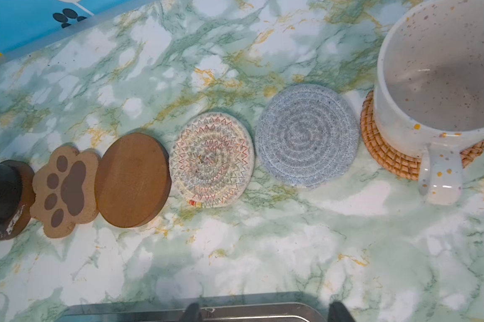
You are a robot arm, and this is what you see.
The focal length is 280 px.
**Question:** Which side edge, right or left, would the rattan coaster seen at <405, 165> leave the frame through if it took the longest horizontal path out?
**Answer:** left

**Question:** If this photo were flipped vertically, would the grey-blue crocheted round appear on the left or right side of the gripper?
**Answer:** right

